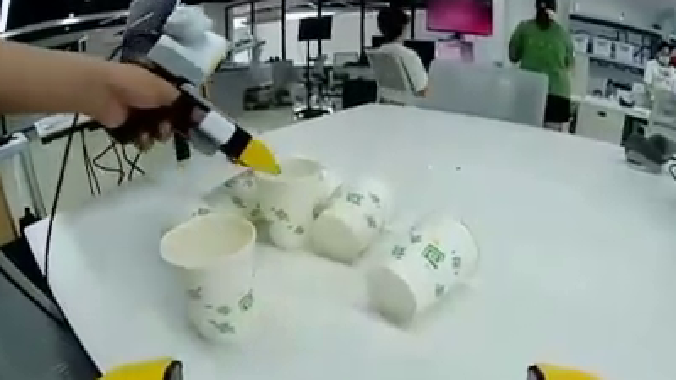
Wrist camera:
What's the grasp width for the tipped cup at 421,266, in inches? 2.2in
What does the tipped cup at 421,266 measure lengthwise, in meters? 0.100m
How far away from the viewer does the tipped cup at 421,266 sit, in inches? 10.3in
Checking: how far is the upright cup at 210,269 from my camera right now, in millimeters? 209mm
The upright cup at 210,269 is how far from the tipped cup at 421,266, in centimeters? 15.1cm
